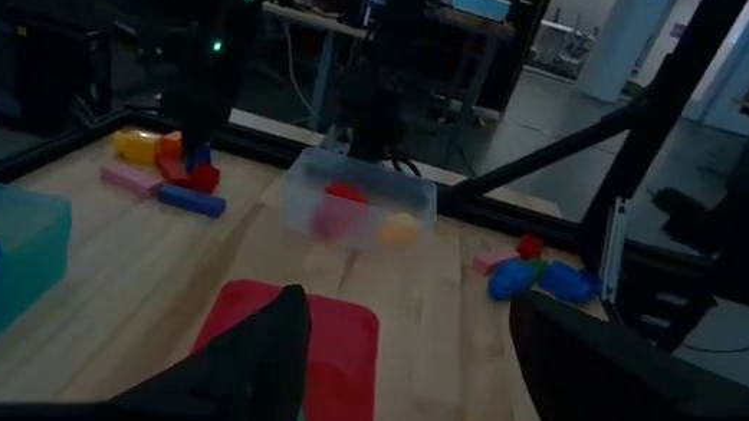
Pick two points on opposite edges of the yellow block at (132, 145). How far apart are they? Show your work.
Actual size ~ 5.9 cm
Edges: (112, 142), (156, 149)
Apparent size = sqrt((156 - 112)**2 + (149 - 142)**2) = 45 px
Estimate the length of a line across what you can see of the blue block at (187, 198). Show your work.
Actual size ~ 7.7 cm
Edges: (160, 191), (222, 209)
Apparent size = sqrt((222 - 160)**2 + (209 - 191)**2) = 65 px
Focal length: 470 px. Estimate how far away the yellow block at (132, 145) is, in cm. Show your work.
Depth = focal length * actual size / apparent size = 470 * 5.9 / 45 = 61.6 cm
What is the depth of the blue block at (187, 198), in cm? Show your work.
Depth = focal length * actual size / apparent size = 470 * 7.7 / 65 = 55.7 cm
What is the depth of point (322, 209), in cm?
55.9
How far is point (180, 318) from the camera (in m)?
0.412
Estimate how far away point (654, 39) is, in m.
4.689
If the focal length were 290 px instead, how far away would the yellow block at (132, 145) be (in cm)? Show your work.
Depth = focal length * actual size / apparent size = 290 * 5.9 / 45 = 38.0 cm
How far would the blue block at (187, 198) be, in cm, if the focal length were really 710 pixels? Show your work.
Depth = focal length * actual size / apparent size = 710 * 7.7 / 65 = 84.1 cm
